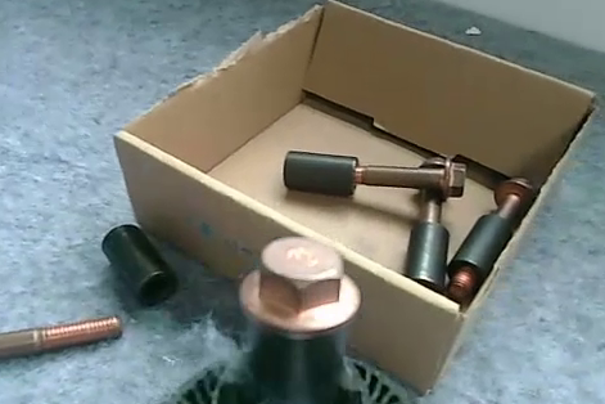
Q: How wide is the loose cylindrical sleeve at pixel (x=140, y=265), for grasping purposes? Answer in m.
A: 0.020 m
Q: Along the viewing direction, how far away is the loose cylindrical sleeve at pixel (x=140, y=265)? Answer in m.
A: 0.232 m
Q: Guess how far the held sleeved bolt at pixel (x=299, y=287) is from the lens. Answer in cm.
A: 9.6 cm
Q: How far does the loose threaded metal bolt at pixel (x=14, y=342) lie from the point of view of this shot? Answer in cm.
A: 21.3 cm
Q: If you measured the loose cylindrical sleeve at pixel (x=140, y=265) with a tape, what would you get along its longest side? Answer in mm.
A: 38 mm
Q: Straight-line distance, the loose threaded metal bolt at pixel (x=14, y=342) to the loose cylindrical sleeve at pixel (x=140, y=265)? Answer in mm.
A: 52 mm
